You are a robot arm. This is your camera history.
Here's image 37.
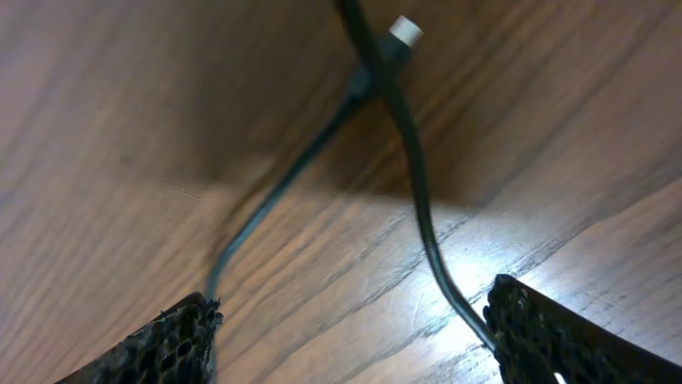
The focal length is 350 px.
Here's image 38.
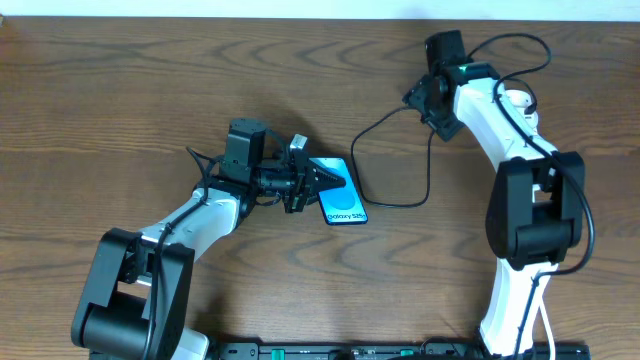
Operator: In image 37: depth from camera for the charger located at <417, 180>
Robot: Roughly 134 mm.
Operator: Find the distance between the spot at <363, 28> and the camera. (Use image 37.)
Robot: Looks like 127 mm.
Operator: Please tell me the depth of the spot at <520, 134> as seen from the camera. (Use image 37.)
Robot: That's 124 mm.
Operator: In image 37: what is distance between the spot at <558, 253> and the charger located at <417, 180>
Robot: Around 59 mm, point to point.
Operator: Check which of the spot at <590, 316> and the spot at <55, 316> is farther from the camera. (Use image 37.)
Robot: Probably the spot at <55, 316>.
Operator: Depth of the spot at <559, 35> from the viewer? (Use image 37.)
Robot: Somewhere near 115 mm.
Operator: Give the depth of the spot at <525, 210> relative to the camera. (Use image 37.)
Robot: The camera is 129 mm from the spot at <525, 210>.
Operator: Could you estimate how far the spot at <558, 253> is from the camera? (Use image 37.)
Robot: Close to 129 mm.
